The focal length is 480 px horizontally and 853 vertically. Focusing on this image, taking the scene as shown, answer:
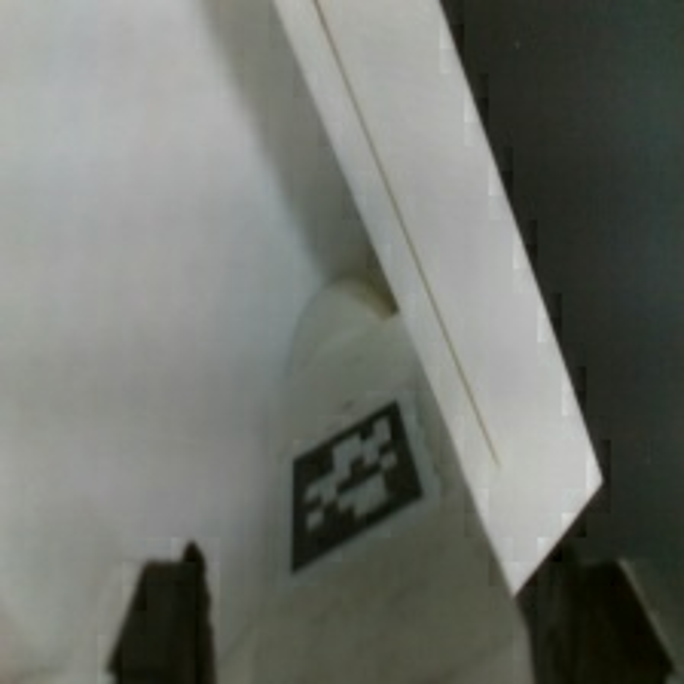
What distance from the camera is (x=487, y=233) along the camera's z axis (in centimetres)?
11.3

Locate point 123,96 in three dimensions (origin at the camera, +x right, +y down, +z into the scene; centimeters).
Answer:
(-5.8, -3.5, 12.6)

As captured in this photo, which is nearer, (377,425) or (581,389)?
(377,425)

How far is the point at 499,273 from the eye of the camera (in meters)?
0.115

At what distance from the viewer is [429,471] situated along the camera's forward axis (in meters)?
0.079

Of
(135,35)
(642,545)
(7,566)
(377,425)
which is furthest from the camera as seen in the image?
(642,545)

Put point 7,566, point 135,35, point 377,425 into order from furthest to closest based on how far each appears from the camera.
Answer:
point 7,566 → point 135,35 → point 377,425

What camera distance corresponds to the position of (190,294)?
0.446 ft

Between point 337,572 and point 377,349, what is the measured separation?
0.134 feet

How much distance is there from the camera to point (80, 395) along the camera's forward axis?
13.8cm

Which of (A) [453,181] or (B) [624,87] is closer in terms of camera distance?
(A) [453,181]

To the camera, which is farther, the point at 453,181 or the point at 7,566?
the point at 7,566

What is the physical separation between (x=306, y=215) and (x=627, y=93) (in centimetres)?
9.4

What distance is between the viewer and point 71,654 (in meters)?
0.149

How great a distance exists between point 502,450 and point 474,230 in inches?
1.31

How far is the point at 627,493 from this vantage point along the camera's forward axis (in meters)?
0.161

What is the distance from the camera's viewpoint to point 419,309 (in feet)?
0.377

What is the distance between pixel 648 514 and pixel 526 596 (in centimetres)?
4.9

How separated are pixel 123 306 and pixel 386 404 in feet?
0.268

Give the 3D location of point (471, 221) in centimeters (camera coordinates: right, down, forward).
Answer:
(2.9, -1.5, 11.2)

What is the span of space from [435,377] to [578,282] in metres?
0.059

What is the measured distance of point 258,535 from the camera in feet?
0.488

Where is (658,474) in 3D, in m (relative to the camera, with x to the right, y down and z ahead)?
(0.104, 0.026, 0.161)
